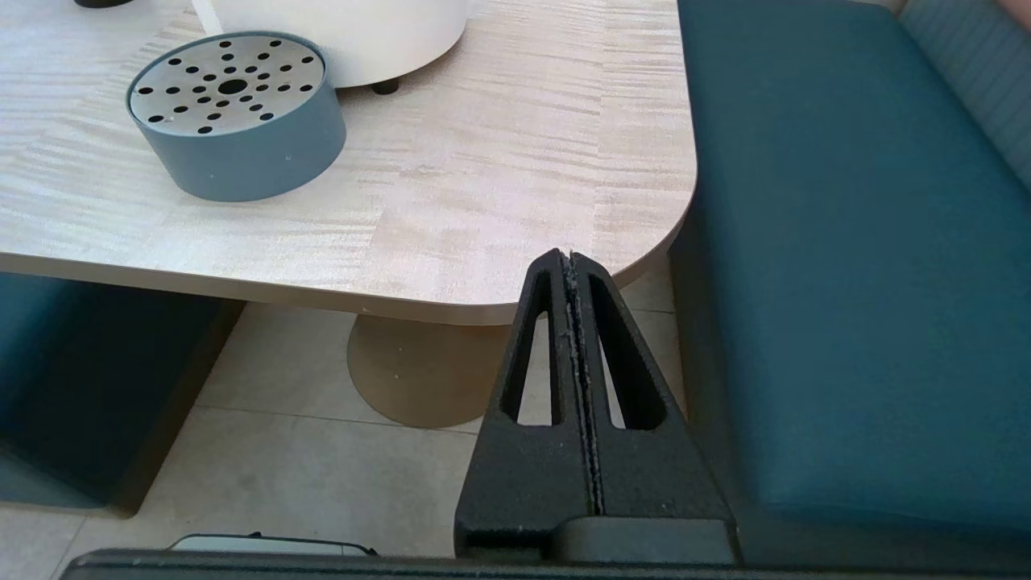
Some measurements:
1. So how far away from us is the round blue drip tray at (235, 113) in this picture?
31 centimeters
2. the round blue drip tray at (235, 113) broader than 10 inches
No
